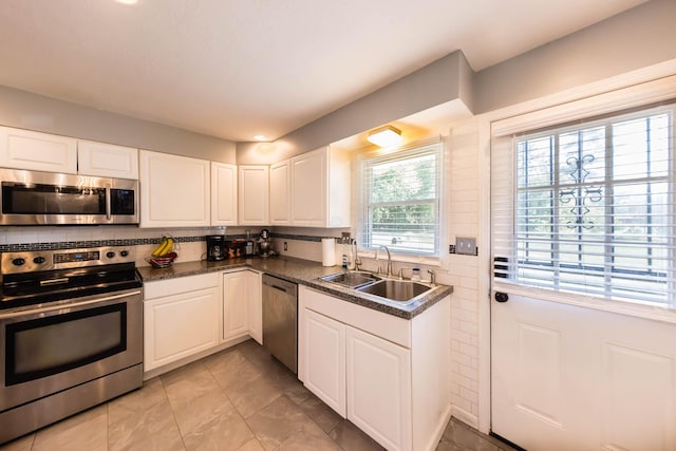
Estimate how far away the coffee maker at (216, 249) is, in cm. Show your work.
Endpoints: (216, 235), (216, 261)
True size ≈ 31.5 cm
Size in the image = 261 - 235 = 26 px
Focal length ≈ 240 px
Depth = focal length × true size / size in the image = 240 × 31.5 / 26 = 290.8 cm
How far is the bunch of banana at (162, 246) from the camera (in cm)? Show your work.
Endpoints: (170, 237), (155, 257)
True size ≈ 26.3 cm
Size in the image = √((170 - 155)² + (257 - 237)²) = 25 px
Depth = focal length × true size / size in the image = 240 × 26.3 / 25 = 252.5 cm
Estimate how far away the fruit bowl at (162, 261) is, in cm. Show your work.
Endpoints: (148, 262), (177, 256)
True size ≈ 31.2 cm
Size in the image = √((177 - 148)² + (262 - 256)²) = 30 px
Depth = focal length × true size / size in the image = 240 × 31.2 / 30 = 249.6 cm
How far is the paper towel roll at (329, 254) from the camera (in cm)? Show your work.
Endpoints: (328, 237), (329, 266)
True size ≈ 30.6 cm
Size in the image = √((329 - 328)² + (266 - 237)²) = 29 px
Depth = focal length × true size / size in the image = 240 × 30.6 / 29 = 253.2 cm
